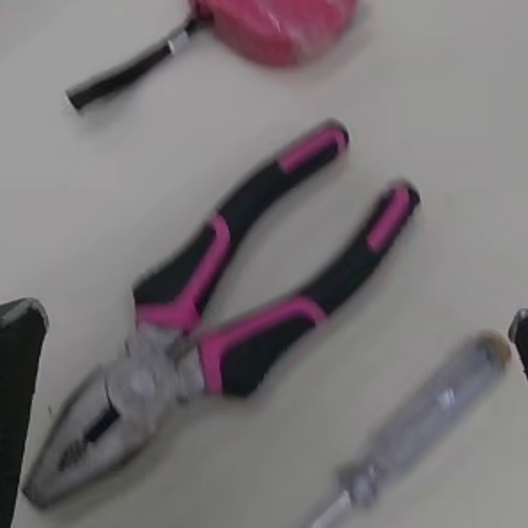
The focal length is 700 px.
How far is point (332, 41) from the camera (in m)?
0.255
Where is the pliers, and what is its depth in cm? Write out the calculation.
Location: (172, 362)
Opposite edges: (151, 272), (260, 383)
Apparent size = √((260 - 151)² + (383 - 272)²) = 156 px
True size ≈ 4.8 cm
Depth = focal length · true size / apparent size = 700 · 4.8 / 156 = 21.5 cm
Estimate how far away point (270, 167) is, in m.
0.231
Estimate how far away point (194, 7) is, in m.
0.250
